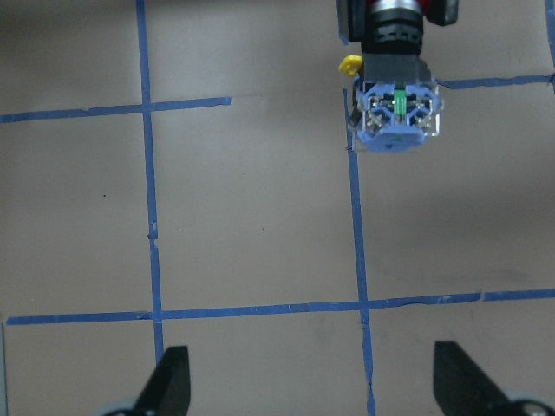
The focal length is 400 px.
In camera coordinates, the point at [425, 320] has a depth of 441 millimeters.
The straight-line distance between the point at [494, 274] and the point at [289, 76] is 318 millimeters.
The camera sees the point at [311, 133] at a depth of 454 millimeters.
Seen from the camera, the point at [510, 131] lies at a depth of 443 millimeters.
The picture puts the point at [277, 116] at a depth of 457 millimeters.
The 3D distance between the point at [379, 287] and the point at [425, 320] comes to 61 millimeters.
